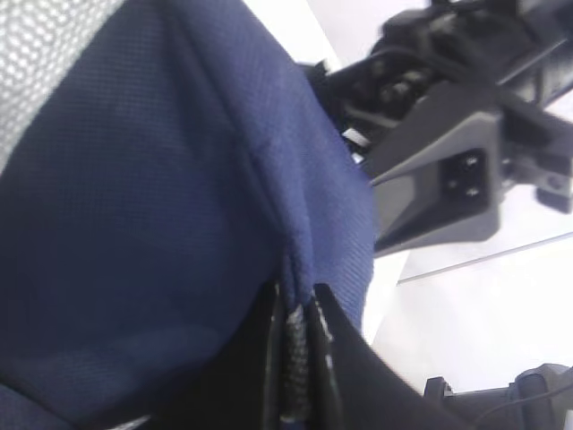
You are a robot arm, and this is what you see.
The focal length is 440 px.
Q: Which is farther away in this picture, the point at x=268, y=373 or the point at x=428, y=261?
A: The point at x=428, y=261.
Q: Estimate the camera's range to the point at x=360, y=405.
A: About 66 mm.
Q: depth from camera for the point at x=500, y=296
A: About 919 mm.
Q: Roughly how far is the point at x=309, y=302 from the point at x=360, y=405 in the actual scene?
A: About 38 mm.
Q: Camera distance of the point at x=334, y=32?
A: About 832 mm.
